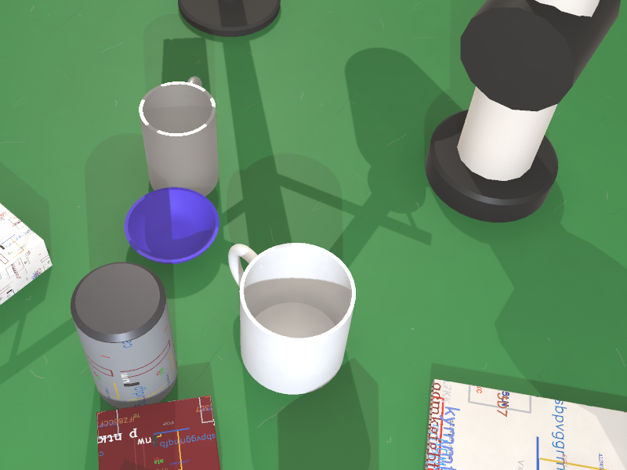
In this picture, how far from the camera is the mug at [292, 308]?
That's 71.0 cm.
Could you work out the distance between the bowl at [172, 225] and the spot at pixel [484, 124]?
approx 29.9 cm
Length of the straight line joining the can at [125, 334] and the mug at [292, 308]?
Just about 19.1 cm.
Camera-to-can at [125, 334] range?
The camera is 55.3 cm from the can at [125, 334].
How far away from the viewer does the bowl at [172, 225] sit?
It's 75.3 cm away.
What distance is the spot at pixel [338, 266] from the camera at?
64.0 cm from the camera.
Compared with the spot at pixel [484, 124], is the spot at pixel [130, 393] farther from the camera? Reply YES or NO.
NO
